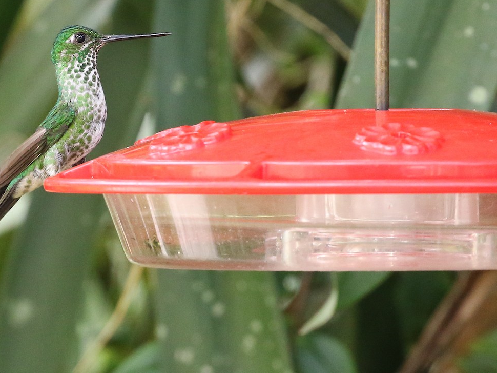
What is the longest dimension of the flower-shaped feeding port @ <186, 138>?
~27 millimeters.
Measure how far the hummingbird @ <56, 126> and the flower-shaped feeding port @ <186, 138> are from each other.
~47 millimeters.
